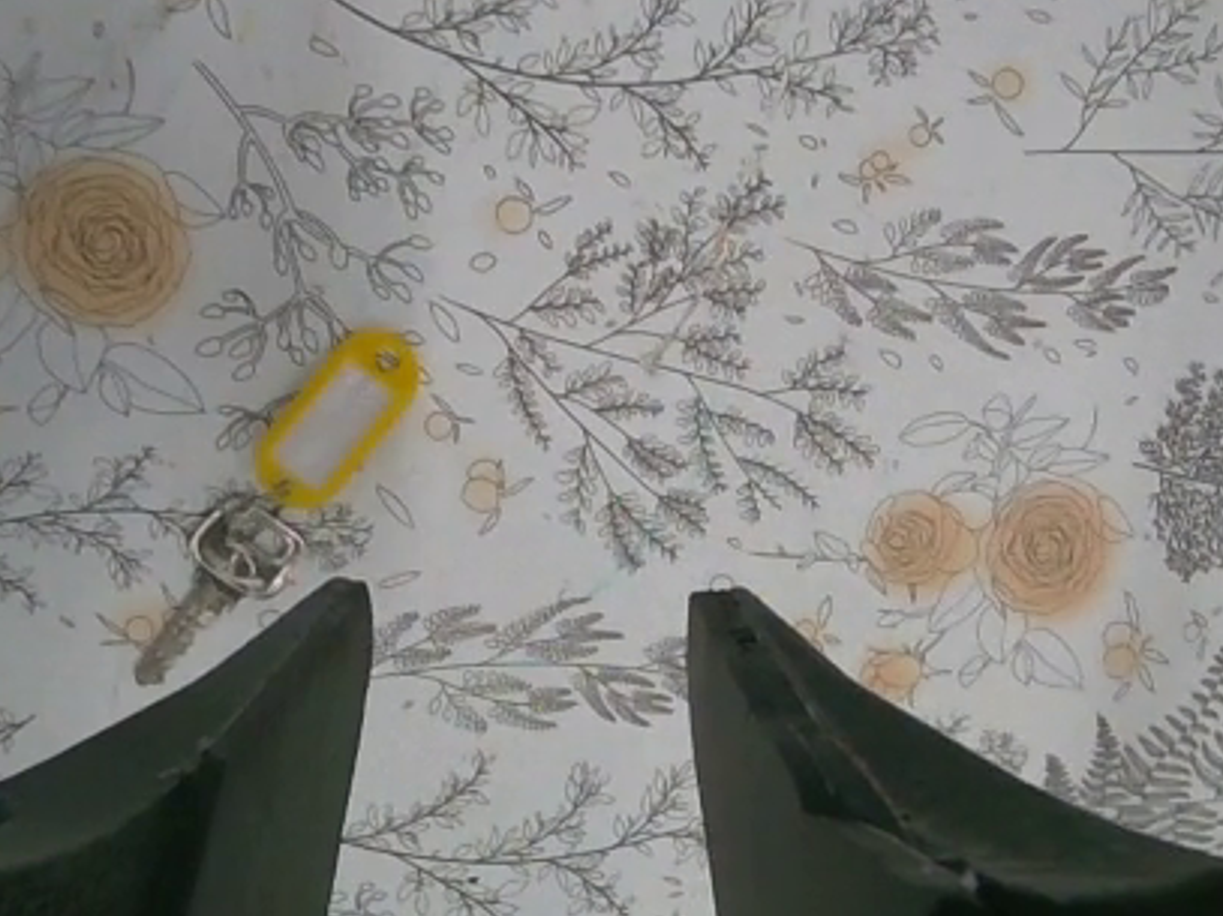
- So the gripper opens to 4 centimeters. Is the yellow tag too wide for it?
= no
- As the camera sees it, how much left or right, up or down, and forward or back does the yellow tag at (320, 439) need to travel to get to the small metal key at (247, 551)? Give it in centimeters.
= left by 1.9, then down by 2.7, then forward by 0.5
